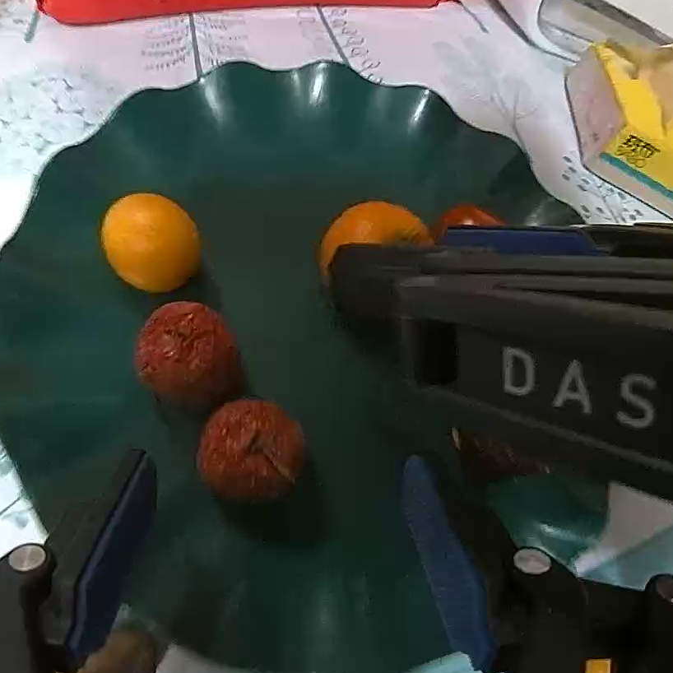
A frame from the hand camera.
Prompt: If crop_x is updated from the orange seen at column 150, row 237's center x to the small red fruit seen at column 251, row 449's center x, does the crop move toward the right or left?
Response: right

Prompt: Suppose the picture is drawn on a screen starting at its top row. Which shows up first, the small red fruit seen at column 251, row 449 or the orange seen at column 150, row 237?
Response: the orange

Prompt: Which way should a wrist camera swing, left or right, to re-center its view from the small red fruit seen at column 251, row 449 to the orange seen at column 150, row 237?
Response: left

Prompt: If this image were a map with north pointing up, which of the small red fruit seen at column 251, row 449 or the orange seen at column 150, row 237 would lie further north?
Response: the orange

